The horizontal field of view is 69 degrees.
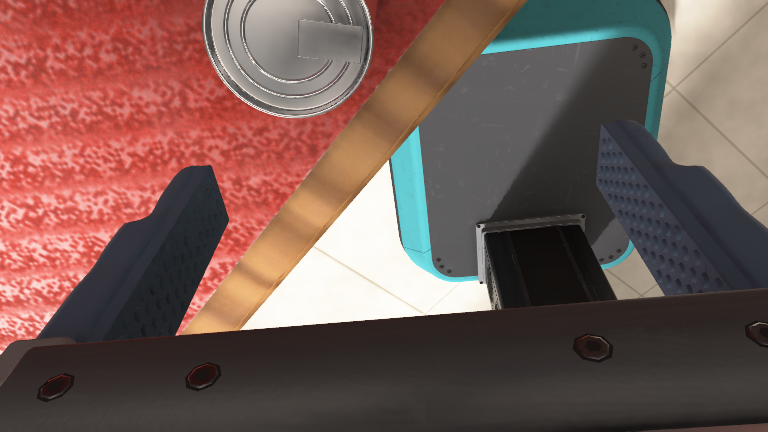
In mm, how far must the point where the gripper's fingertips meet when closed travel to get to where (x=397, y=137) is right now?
194

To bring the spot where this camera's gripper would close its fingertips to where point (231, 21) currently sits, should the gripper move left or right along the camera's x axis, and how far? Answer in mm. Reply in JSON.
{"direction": "left", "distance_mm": 63}

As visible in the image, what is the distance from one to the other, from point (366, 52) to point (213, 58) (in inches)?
2.29

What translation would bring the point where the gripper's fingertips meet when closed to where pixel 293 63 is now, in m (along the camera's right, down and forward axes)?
(-0.041, -0.047, 0.051)

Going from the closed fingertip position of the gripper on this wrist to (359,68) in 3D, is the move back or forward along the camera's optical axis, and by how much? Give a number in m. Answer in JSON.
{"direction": "forward", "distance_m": 0.052}

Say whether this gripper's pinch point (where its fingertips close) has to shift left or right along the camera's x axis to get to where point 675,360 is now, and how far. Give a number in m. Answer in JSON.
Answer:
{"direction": "right", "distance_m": 0.029}

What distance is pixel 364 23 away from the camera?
0.675 feet

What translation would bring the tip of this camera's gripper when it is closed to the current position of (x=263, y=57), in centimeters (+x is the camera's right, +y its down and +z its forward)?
(-5.2, -4.9, 5.0)

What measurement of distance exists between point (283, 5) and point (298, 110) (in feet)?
0.133

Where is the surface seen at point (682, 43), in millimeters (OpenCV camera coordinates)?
(561, -324, 1042)

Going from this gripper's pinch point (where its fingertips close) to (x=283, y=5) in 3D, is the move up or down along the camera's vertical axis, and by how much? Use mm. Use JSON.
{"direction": "up", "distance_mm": 65}

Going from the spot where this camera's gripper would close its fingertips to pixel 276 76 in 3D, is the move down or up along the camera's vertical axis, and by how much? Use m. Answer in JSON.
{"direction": "up", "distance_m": 0.042}

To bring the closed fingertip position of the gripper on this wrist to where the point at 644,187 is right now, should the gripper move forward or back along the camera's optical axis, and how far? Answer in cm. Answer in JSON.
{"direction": "back", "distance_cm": 3.8}

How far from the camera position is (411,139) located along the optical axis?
2.845 feet

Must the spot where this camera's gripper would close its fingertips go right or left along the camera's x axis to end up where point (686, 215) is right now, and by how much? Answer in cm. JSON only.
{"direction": "right", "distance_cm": 5.5}

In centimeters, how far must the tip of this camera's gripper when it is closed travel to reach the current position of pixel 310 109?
7.7

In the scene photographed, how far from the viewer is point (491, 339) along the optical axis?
72mm

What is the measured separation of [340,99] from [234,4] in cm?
5.1

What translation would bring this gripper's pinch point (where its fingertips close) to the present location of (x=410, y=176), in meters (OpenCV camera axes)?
(0.038, -0.053, 0.756)

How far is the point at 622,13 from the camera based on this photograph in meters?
0.782
